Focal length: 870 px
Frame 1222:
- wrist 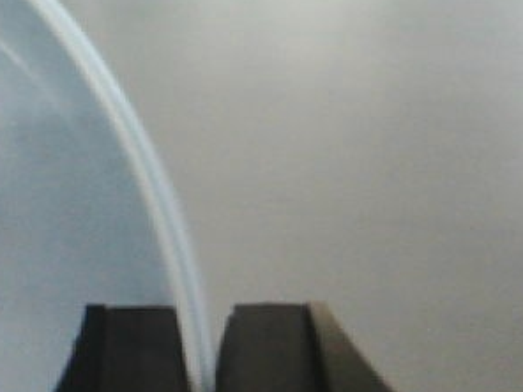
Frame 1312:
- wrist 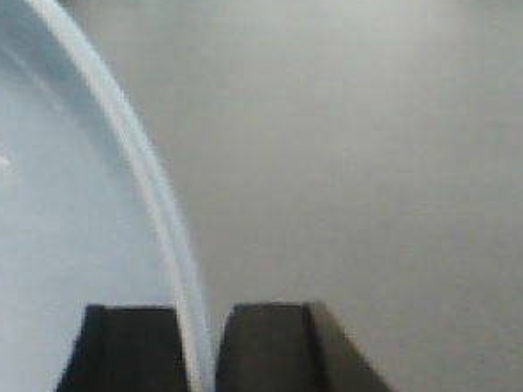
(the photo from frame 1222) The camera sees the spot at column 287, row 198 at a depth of 1.98 m.
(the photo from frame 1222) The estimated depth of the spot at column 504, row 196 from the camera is 1.93 m.
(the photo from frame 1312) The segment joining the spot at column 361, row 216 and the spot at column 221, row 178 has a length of 0.35 m.
